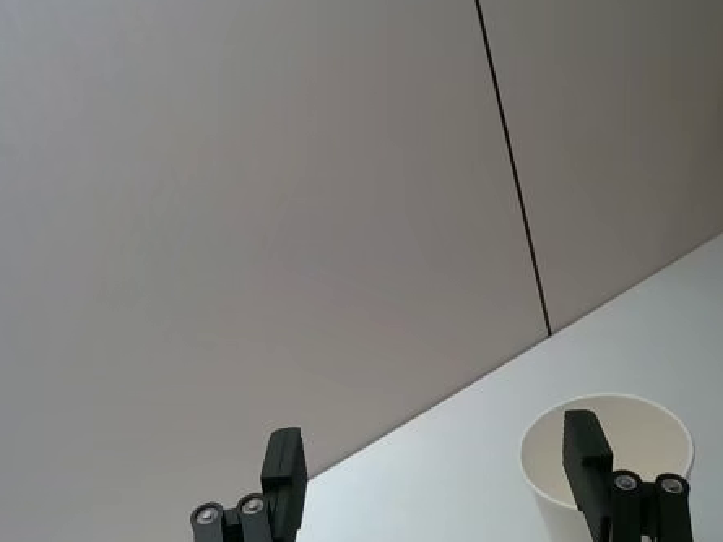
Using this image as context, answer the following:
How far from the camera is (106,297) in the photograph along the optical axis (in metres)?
0.49

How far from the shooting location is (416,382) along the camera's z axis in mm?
636

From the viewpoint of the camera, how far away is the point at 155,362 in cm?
51.8

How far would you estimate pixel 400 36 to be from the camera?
0.53 m

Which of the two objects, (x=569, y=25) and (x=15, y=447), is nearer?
(x=15, y=447)

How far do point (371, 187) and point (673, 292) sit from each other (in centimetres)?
34.6

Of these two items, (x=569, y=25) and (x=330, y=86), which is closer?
(x=330, y=86)

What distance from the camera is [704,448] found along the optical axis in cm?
47.1

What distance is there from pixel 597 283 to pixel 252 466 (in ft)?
1.37

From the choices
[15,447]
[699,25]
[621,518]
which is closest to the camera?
[621,518]

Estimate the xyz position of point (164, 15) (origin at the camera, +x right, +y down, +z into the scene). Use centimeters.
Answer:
(-13.8, -18.0, 44.9)

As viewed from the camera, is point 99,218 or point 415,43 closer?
point 99,218

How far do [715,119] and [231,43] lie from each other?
580mm

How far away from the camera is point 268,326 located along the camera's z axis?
1.816 ft

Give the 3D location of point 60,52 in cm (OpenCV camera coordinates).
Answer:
(-19.9, -14.5, 42.8)

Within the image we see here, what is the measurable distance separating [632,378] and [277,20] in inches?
16.81

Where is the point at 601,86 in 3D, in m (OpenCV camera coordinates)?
(0.250, -0.192, 0.640)

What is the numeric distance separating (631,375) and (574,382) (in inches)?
1.99

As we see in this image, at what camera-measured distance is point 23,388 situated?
1.574 ft

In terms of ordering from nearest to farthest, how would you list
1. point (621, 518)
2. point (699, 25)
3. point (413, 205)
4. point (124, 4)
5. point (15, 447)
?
point (621, 518), point (124, 4), point (15, 447), point (413, 205), point (699, 25)

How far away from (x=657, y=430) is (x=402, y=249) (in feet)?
0.96

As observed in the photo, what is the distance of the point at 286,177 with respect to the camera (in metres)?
0.52

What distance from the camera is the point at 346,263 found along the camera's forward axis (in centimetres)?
57.0
